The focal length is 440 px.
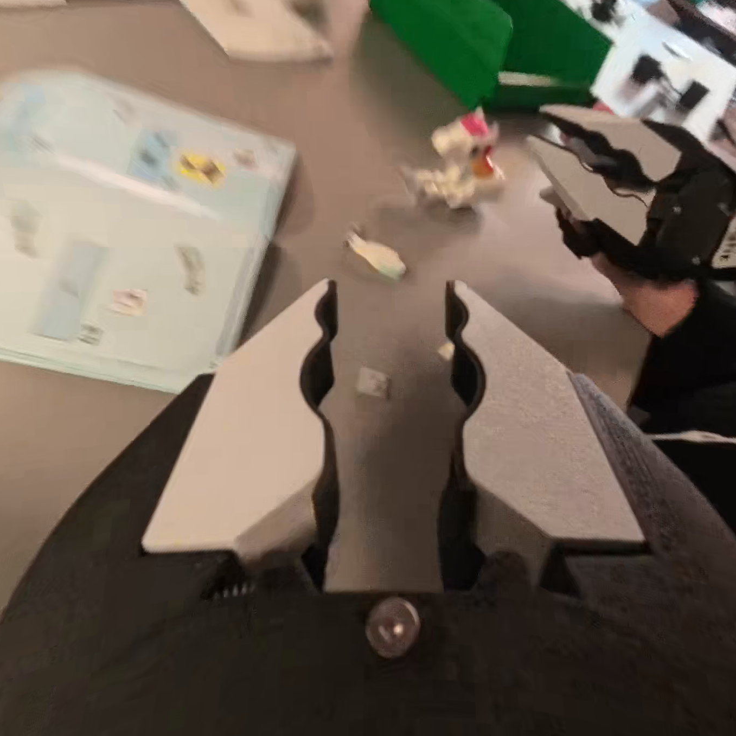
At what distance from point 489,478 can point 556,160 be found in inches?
9.39

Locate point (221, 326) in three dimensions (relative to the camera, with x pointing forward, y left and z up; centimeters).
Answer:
(24.8, 8.0, 2.5)

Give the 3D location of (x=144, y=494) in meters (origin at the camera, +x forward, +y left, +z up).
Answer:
(0.074, 0.035, -0.019)

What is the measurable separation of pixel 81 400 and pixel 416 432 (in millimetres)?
172

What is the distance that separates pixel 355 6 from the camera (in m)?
0.564

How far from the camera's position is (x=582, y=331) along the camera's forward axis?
35.1cm

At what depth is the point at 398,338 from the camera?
0.962 ft

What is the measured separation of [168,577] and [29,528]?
0.566 feet

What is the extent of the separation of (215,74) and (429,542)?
425 mm

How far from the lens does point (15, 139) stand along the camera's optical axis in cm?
26.9

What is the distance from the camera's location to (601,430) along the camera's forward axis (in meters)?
0.079

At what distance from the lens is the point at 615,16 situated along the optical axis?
1687 millimetres

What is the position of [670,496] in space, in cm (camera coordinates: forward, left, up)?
(6.8, -4.8, -2.0)

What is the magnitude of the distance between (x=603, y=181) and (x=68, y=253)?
305mm

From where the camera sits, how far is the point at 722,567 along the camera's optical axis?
2.34 inches

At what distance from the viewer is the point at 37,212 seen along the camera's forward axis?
24.1cm

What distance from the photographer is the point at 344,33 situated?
0.512 m
